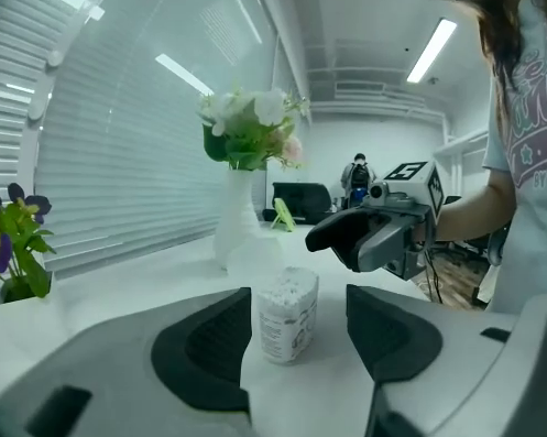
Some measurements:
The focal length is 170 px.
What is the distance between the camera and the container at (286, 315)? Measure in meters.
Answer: 0.12 meters.
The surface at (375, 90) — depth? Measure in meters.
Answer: 2.01 meters.
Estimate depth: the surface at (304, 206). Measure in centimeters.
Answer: 84 centimeters.
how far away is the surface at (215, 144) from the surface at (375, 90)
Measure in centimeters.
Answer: 319 centimeters.
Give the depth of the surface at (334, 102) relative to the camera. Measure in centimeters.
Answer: 242 centimeters.
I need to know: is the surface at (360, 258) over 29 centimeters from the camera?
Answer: No.
